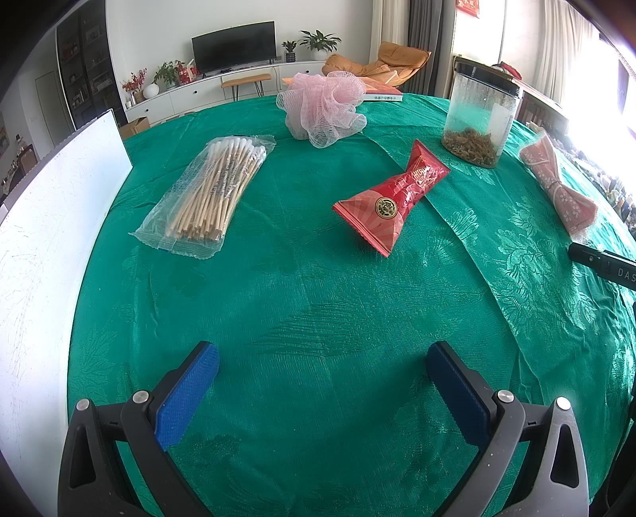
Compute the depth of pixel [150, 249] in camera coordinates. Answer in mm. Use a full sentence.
From the viewpoint of this photo, pixel [150, 249] is 150 mm away.
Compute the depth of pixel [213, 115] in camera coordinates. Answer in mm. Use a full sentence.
From the viewpoint of this photo, pixel [213, 115] is 334 mm away.
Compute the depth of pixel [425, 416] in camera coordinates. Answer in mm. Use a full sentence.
From the viewpoint of this photo, pixel [425, 416] is 91 mm away.
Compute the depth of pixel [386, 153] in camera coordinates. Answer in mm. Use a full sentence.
From the viewpoint of this photo, pixel [386, 153] is 223 mm away.
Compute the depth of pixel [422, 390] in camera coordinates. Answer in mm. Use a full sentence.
From the viewpoint of this photo, pixel [422, 390] is 99 mm away.
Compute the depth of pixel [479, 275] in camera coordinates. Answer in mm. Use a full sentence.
From the viewpoint of this photo, pixel [479, 275] is 136 mm away.
